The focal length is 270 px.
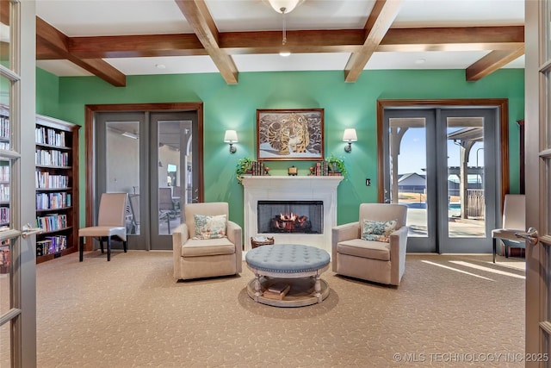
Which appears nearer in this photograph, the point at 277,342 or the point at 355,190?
the point at 277,342

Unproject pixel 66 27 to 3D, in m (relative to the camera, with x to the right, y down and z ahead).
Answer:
(-2.47, -1.85, 3.21)

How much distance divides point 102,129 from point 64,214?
1.57 metres

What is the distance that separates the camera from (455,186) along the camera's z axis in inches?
179

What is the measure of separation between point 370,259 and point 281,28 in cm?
294

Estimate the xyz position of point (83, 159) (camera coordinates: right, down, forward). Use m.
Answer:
(-3.30, -0.42, 4.68)

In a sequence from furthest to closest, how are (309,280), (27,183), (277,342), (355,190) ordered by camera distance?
(355,190), (309,280), (277,342), (27,183)

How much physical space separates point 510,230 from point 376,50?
311 centimetres

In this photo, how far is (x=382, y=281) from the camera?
3.05m

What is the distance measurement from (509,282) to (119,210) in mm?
5478

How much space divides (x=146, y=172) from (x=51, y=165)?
133cm

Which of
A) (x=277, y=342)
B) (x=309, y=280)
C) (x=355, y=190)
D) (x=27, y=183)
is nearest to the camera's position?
(x=27, y=183)

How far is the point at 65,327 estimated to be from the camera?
7.44ft

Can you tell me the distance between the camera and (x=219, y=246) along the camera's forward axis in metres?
3.25

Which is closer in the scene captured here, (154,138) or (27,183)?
(27,183)

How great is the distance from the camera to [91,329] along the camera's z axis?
2.23 metres

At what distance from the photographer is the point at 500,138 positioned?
4.38 m

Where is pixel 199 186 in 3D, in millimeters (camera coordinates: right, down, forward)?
(-1302, 44, 4641)

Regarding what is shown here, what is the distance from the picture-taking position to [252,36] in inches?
130

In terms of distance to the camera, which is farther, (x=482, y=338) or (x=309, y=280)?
(x=309, y=280)

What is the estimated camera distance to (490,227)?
14.8ft

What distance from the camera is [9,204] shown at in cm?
110

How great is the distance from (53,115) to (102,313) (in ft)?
12.8
